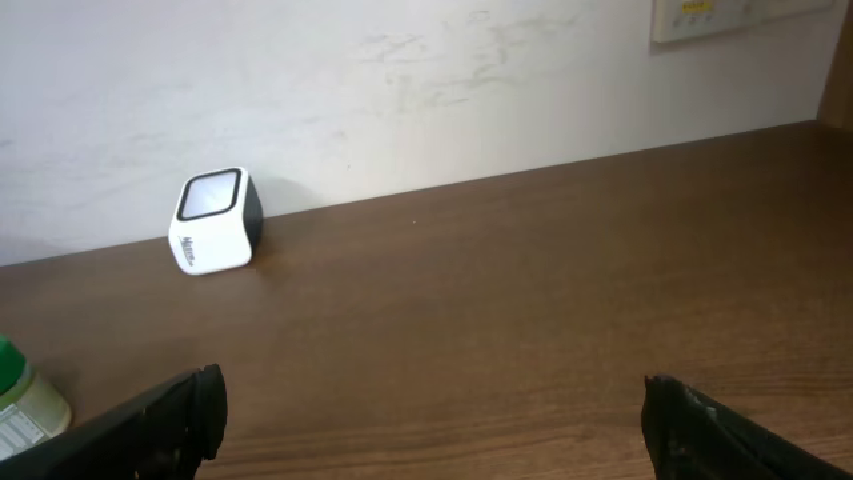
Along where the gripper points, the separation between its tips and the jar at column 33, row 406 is 158 millimeters.
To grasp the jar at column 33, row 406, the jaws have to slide left.
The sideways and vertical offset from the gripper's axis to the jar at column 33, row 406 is 283 millimeters to the left and 168 millimeters down.
